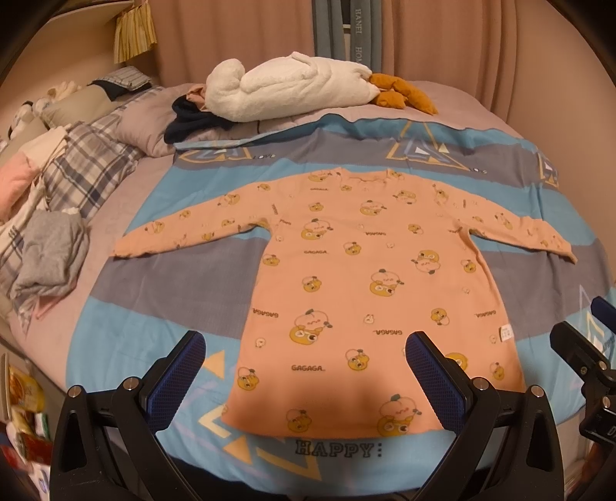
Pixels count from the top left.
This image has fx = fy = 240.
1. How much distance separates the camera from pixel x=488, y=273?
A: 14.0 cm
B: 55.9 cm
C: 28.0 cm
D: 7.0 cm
C
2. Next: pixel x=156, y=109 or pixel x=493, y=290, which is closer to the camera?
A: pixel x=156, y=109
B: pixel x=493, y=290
B
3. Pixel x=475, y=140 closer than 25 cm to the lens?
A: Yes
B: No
B
